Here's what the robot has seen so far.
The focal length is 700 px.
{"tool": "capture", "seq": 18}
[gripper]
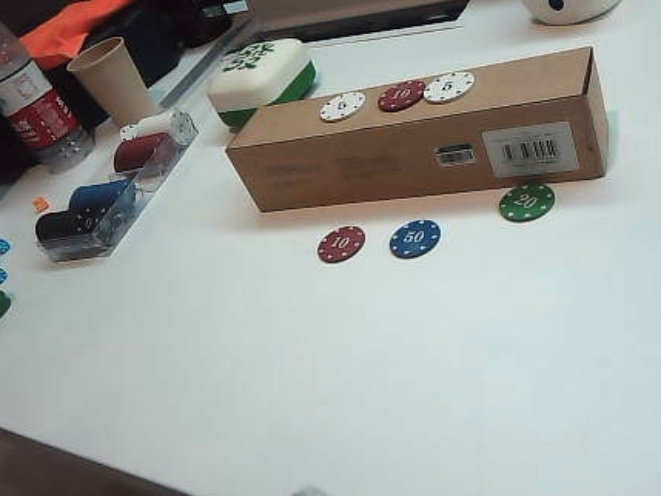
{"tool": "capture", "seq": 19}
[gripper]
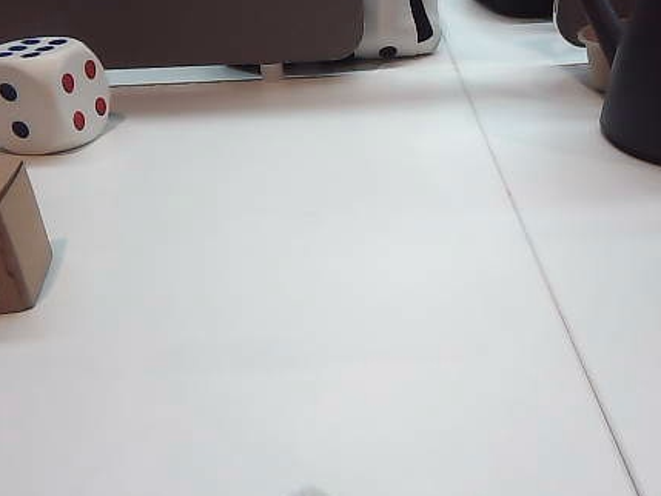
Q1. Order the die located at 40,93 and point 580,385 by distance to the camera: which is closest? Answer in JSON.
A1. {"estimate": "point 580,385"}

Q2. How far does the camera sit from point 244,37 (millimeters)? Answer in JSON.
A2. {"estimate_mm": 720}

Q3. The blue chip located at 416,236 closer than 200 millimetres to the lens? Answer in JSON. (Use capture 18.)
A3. {"estimate": false}

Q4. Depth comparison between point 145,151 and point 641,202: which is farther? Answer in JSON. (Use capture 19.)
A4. {"estimate": "point 145,151"}

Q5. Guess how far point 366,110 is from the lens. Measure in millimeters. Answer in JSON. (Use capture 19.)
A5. {"estimate_mm": 654}

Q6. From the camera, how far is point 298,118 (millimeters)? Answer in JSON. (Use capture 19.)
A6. {"estimate_mm": 649}

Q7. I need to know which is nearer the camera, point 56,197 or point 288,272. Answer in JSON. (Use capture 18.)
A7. {"estimate": "point 288,272"}

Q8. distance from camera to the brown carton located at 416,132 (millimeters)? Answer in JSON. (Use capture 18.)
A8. {"estimate_mm": 497}

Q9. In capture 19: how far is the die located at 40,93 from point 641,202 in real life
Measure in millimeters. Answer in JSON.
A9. {"estimate_mm": 465}

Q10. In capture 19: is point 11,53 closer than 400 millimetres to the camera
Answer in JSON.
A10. {"estimate": false}

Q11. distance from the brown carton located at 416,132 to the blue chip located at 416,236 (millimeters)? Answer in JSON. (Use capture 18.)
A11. {"estimate_mm": 74}

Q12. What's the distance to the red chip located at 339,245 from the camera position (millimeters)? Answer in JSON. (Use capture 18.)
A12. {"estimate_mm": 529}

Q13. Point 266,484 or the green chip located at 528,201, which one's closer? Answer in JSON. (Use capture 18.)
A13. {"estimate": "point 266,484"}

